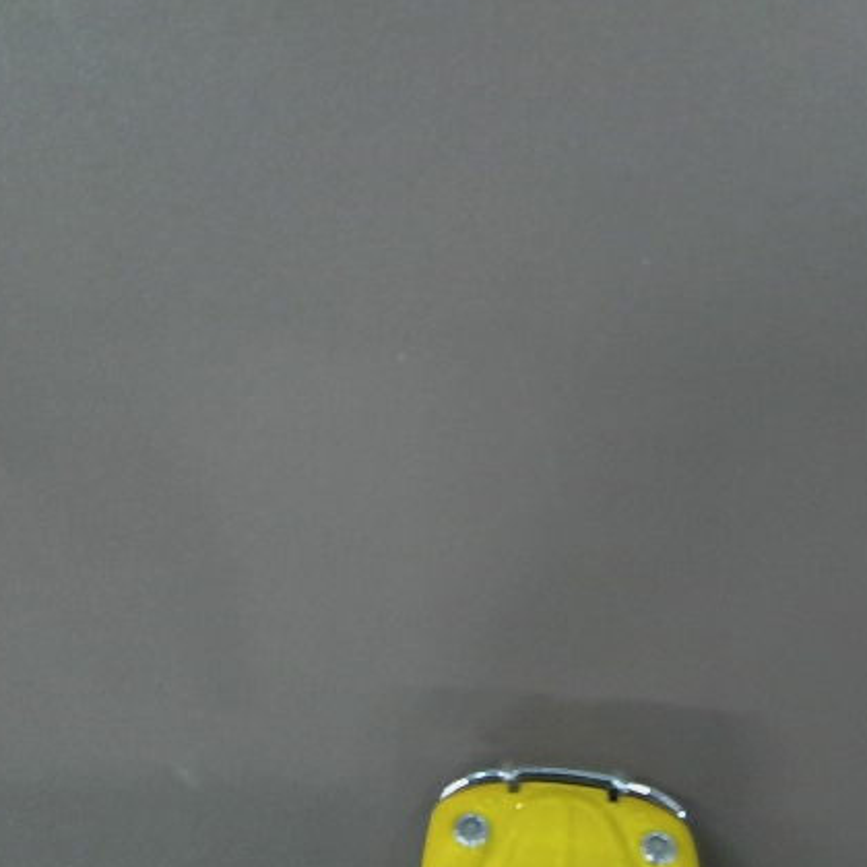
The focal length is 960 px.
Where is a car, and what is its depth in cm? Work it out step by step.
Pixel: (539, 853)
Endpoints: (424, 853), (696, 853)
Apparent size = 696 - 424 = 272 px
Physical size ≈ 4.9 cm
Depth = focal length * physical size / apparent size = 960 * 4.9 / 272 = 17.3 cm
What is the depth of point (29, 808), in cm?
18.7
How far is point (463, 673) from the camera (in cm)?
18.5
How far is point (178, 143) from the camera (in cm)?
17.4
